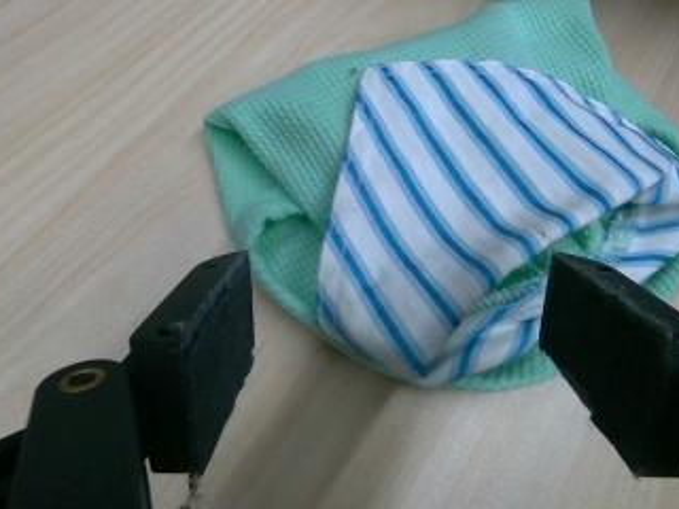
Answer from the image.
Tell me: pixel 533,355 or pixel 94,71, which is nearer the camera? Answer in JSON. -> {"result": "pixel 533,355"}
What's the camera depth reading for pixel 285,109 in cm? No need to be exact. Answer in JSON. -> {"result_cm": 15}
camera to pixel 211,467 distance pls
[cm] No need to be exact. Answer in JSON. -> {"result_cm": 13}
